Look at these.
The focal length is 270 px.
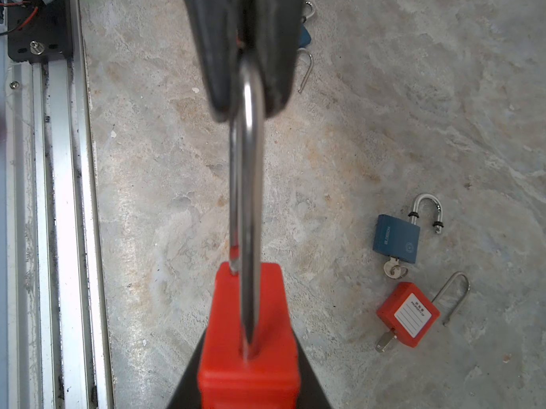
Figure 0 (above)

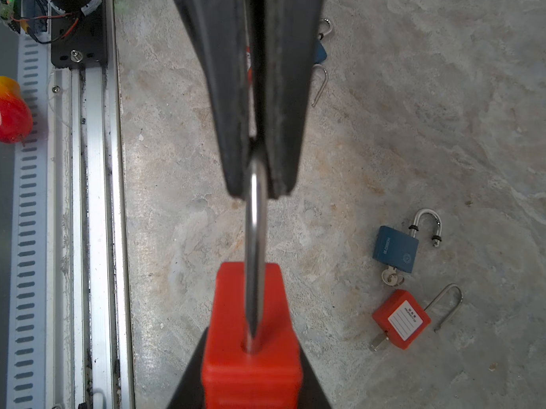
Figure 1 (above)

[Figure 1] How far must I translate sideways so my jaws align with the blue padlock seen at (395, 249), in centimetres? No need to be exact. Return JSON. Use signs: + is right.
{"right_cm": 18}
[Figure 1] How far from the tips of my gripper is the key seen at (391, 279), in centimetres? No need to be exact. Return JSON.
{"answer_cm": 29}
